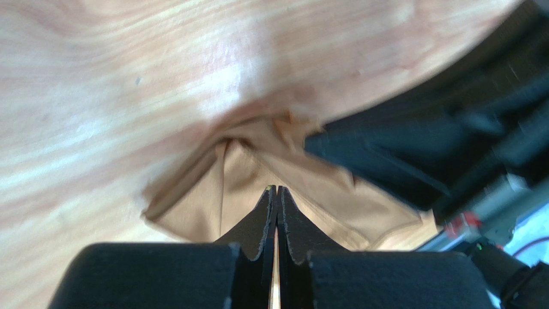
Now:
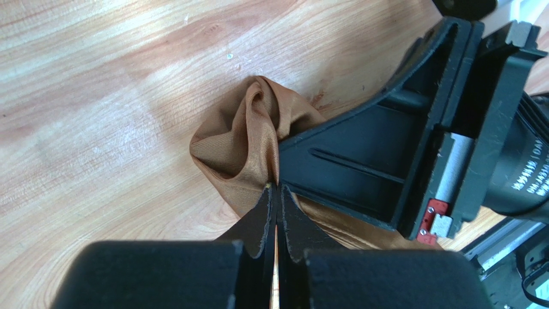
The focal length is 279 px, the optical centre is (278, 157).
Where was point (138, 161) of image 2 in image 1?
[135, 223]
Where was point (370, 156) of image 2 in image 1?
moved
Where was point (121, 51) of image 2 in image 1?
[129, 150]
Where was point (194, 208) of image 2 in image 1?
hidden
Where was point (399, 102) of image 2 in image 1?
moved
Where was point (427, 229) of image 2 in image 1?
moved
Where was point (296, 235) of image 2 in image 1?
on the gripper
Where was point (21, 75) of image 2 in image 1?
[52, 169]
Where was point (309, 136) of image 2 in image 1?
moved
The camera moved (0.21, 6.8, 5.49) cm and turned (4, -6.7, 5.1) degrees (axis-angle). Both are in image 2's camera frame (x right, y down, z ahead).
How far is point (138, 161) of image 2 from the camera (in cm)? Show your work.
In image 1: (135, 223)
Lens distortion: small
Corrected for the turn = (135, 223) rotated by (-4, 6.7, -5.1) degrees = (179, 251)
Shift in y = 251 - 161 = 90 px
Pixels from centre = 251 - 157 = 94 px
Depth = (focal length · move down - pixels from centre · move ahead) / shift = (279 · 6.8 - 94 · 5.49) / 90 = (1897.2 - 516.06) / 90 = 1381.14 / 90 = 15.3 cm
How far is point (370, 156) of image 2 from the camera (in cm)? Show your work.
In image 1: it moved, so can't triangulate
Estimated depth ≈ 14.0 cm
